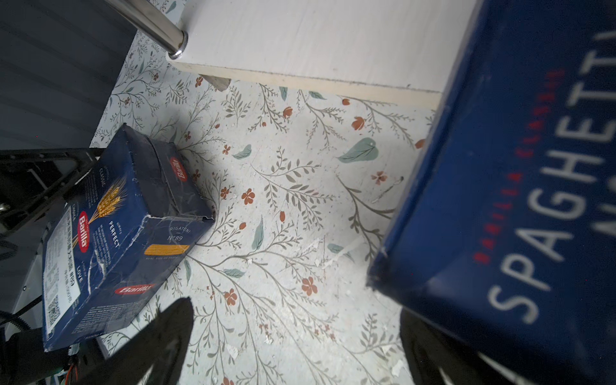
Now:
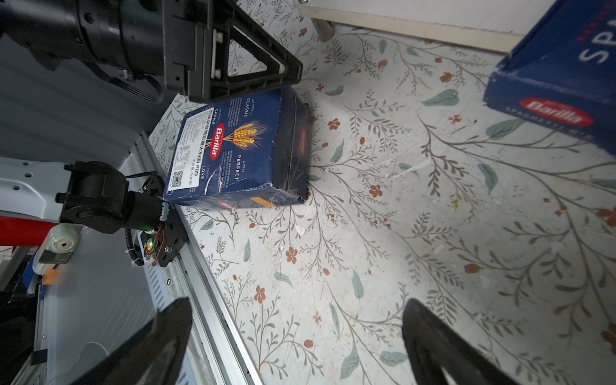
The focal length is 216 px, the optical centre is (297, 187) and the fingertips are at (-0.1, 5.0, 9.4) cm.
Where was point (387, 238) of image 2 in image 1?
[333, 355]
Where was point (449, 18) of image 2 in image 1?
[333, 70]
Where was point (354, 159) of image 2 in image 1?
[277, 243]
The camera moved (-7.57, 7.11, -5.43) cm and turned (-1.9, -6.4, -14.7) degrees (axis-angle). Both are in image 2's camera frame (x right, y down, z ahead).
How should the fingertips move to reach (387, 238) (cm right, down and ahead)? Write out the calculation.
Same point in image 1: (333, 355)
Lens distortion: small
Without the rotation = (333, 355) rotated by (1.9, 6.4, 14.7) degrees = (314, 353)
Parallax in y = 353 - 238 = 115 px
Pixels from centre = 353 - 187 = 166 px
Depth = (focal length × move down - pixels from centre × move ahead) / parallax = (216 × 7.11 - 166 × (-5.43)) / 115 = (1535.76 - (-901.38)) / 115 = 2437.14 / 115 = 21.2 cm
Right of the camera ≈ 8.9 cm
Down from the camera ≈ 4.7 cm
From the fingertips = (right, down, depth) - fingertips = (8.9, 4.7, 21.2) - (-0.1, 5.0, 9.4) = (9.0, -0.3, 11.8) cm
If I closed now, would that point be between the fingertips? no
